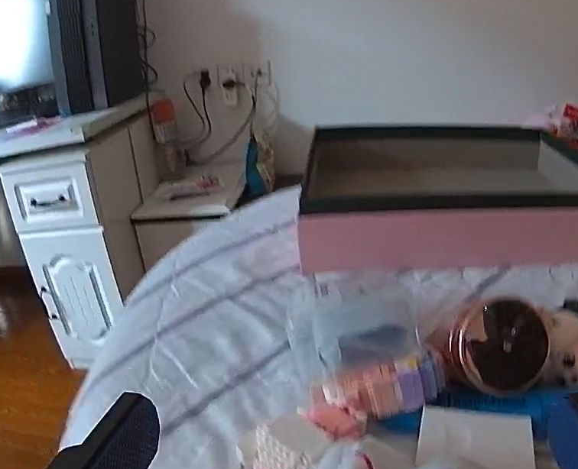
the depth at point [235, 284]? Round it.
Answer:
33 cm.
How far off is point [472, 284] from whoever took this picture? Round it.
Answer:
31 cm.
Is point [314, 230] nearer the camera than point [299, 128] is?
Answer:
Yes.
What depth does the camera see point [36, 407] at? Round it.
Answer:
120 cm.
